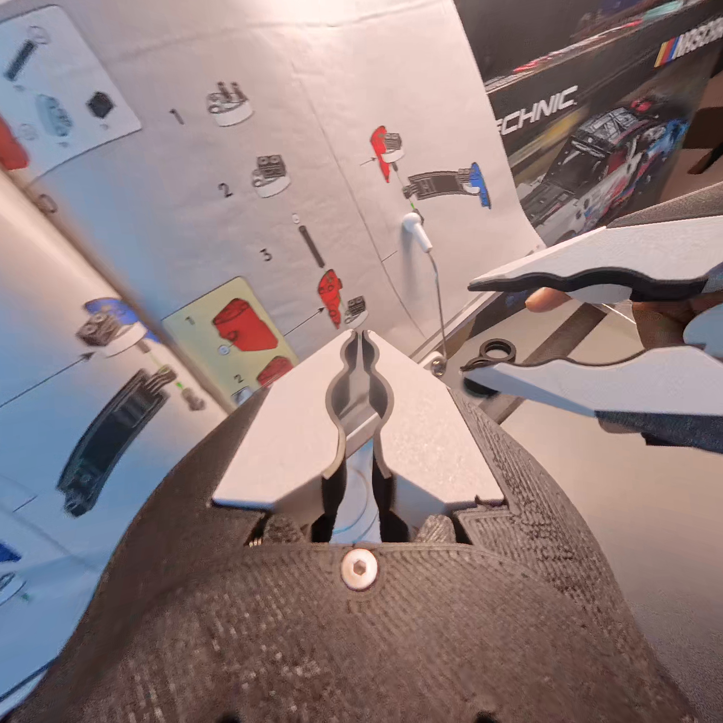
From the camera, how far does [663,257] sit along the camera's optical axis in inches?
4.67

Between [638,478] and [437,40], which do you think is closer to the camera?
[437,40]

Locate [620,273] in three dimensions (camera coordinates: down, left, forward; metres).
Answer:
(-0.037, -0.109, 0.128)

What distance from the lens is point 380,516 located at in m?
0.284

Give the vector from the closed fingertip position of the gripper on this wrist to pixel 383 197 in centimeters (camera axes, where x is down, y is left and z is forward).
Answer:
(-7.9, -1.2, 2.0)

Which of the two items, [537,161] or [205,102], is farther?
[537,161]

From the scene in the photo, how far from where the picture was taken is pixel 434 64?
0.615ft

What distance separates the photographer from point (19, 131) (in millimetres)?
101

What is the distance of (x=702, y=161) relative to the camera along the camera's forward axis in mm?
523

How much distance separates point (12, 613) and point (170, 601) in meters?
0.119

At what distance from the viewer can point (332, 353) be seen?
0.113 meters

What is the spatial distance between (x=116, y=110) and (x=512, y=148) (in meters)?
0.304

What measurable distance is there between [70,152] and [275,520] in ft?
0.472

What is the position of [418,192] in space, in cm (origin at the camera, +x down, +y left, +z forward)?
(-10.4, -3.5, 18.6)

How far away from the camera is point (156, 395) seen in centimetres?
11.5

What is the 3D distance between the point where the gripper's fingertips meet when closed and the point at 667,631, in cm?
28.2

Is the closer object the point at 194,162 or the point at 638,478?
the point at 194,162

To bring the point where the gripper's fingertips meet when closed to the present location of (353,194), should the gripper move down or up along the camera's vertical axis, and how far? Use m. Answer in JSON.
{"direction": "up", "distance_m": 0.075}

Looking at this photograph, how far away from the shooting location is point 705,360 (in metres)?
0.108

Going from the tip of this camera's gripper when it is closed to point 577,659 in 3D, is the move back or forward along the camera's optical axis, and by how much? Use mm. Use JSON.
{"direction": "back", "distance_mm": 112}

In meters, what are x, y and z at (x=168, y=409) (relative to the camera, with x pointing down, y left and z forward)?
(0.019, 0.074, 0.117)

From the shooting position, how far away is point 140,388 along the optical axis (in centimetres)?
11.2

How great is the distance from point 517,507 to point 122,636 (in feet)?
0.231

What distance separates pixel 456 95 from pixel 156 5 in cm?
16.4

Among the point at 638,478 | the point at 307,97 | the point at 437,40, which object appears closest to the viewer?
the point at 307,97

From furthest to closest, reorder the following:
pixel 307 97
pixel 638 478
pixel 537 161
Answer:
pixel 537 161, pixel 638 478, pixel 307 97

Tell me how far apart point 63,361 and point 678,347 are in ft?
0.706
